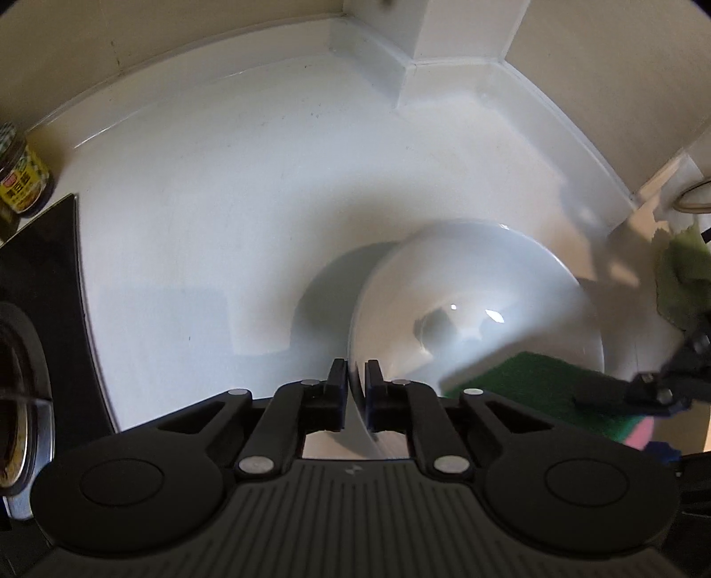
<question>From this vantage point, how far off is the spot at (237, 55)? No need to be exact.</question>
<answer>That's 294 mm.</answer>
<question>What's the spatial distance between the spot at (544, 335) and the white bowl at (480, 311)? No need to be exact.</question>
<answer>46 mm</answer>
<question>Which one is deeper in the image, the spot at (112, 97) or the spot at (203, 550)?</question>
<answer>That would be the spot at (112, 97).</answer>
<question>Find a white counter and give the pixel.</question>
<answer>(222, 200)</answer>
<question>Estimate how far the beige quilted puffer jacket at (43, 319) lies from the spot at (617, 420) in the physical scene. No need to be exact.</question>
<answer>I don't see any beige quilted puffer jacket in this image.</answer>
